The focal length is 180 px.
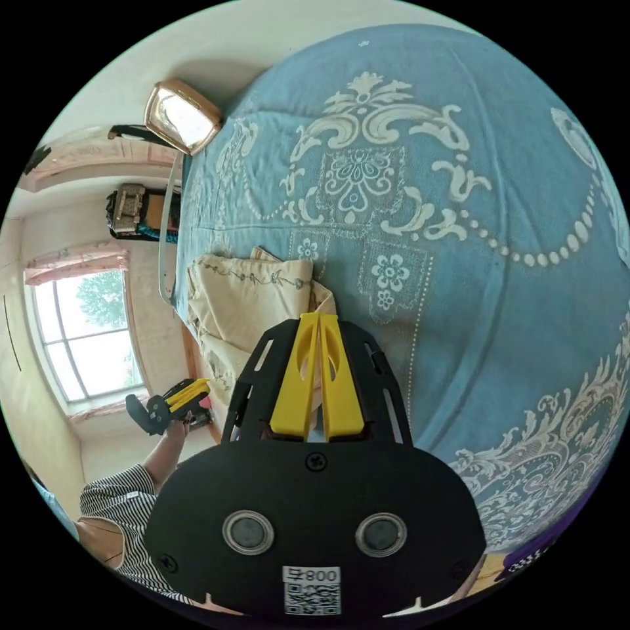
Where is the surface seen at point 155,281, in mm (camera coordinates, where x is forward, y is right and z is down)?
(2605, -3067, -730)

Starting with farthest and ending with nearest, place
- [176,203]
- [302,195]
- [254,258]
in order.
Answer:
[176,203], [254,258], [302,195]

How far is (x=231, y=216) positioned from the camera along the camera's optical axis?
1.465 ft

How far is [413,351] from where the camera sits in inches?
8.20

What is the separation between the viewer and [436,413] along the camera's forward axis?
0.636 ft

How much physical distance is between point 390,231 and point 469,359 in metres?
0.180

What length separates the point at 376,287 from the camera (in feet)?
0.750

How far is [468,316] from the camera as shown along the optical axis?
0.162 metres

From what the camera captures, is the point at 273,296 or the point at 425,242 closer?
the point at 425,242

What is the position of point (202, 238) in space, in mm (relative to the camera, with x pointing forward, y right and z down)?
(618, -471, -333)

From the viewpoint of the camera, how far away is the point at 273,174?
0.317 meters

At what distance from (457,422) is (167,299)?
1.521m

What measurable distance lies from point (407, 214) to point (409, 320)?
0.129 meters

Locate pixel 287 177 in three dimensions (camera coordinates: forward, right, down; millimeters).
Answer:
(294, -60, -280)

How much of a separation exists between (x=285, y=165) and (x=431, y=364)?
431 mm

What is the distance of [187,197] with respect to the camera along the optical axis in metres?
0.770

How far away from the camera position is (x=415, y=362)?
20.8 centimetres

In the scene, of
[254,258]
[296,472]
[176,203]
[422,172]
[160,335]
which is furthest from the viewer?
[160,335]

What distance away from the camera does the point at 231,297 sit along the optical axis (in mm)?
393

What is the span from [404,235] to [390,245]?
22mm

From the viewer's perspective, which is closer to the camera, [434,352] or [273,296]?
[434,352]

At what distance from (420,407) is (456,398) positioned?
1.94 inches

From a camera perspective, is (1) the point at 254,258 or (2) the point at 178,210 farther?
(2) the point at 178,210
